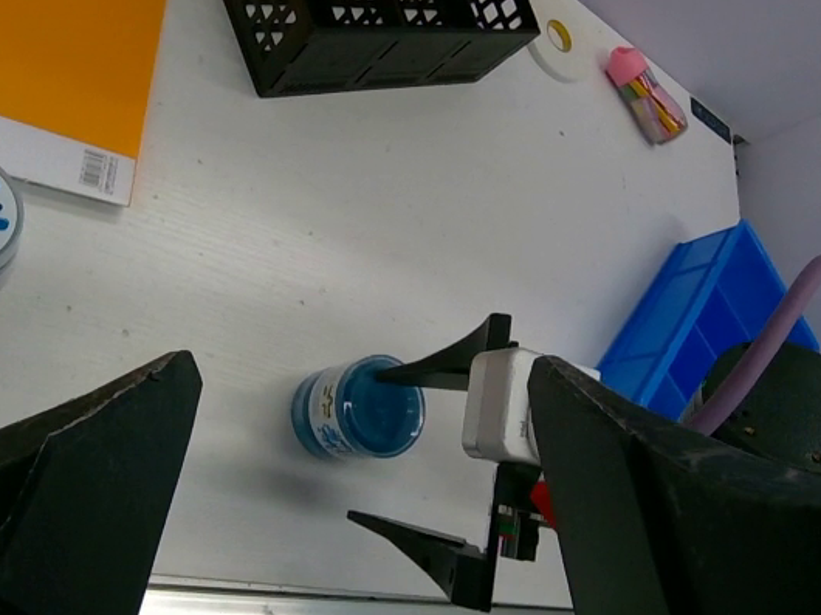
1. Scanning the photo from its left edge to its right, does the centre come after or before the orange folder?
after
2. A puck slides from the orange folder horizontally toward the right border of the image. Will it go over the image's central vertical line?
yes
